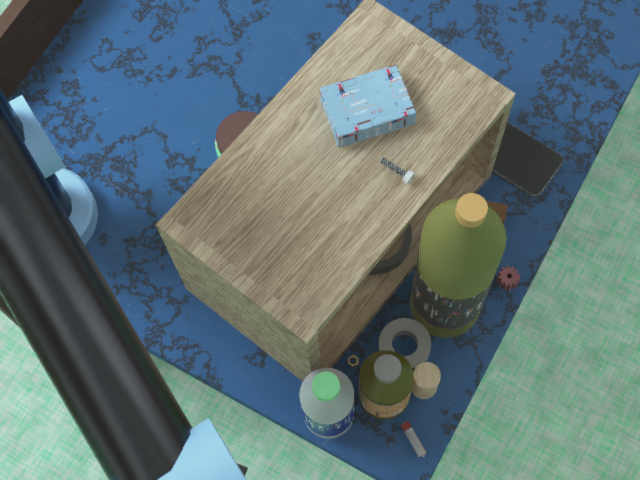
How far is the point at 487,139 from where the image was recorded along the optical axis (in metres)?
1.228

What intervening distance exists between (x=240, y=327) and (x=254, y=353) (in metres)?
0.041

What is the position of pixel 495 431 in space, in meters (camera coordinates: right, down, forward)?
(0.340, 0.371, 1.971)

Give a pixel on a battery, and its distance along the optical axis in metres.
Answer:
(413, 439), 1.208 metres

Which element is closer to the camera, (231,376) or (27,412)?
(231,376)

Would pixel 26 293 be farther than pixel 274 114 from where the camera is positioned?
No

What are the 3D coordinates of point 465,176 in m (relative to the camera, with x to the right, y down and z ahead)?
(0.189, -0.083, 1.322)

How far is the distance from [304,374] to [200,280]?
165mm

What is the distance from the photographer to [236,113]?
1265 mm

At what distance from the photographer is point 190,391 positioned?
201.7 centimetres

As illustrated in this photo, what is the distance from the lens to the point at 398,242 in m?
1.292

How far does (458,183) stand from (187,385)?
0.907 metres

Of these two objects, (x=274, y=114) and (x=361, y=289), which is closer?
(x=274, y=114)

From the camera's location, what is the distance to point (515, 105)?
4.518 ft

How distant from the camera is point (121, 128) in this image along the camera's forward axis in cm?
138.2

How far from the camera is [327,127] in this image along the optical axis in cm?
112.9

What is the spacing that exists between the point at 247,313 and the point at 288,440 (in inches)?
35.22

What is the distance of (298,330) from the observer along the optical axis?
1.045 meters

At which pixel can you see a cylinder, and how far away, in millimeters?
[425,380], 1187 millimeters
